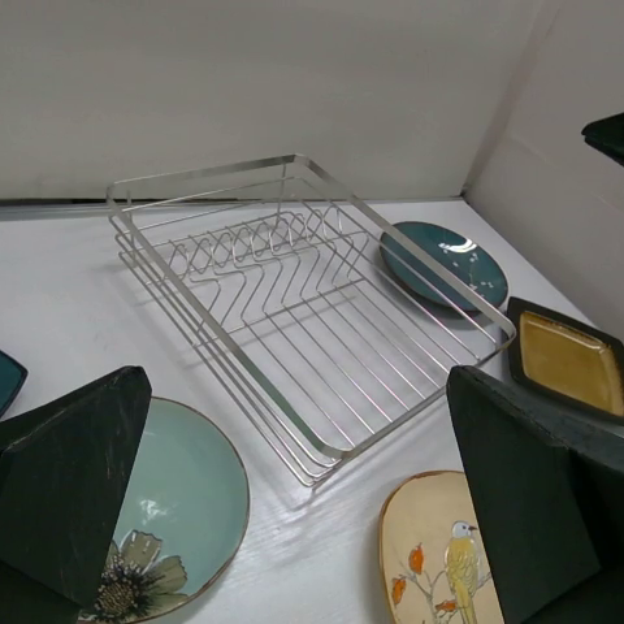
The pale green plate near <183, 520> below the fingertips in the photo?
Yes.
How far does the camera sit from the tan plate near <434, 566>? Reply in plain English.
Measured from the camera, the tan plate near <434, 566> is 45.7 cm away.
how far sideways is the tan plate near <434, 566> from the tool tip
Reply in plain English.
With respect to the gripper tips, the lateral displacement of the tan plate near <434, 566> is 11.4 cm to the right.
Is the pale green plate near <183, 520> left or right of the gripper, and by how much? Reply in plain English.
To line the gripper up with the pale green plate near <183, 520>, it needs to move 10.5 cm to the left.
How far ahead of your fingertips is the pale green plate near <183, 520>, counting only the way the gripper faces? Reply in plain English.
The fingertips would come level with the pale green plate near <183, 520> after a forward move of 5.6 cm.
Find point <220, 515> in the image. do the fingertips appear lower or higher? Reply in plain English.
In the image, the fingertips appear higher than point <220, 515>.
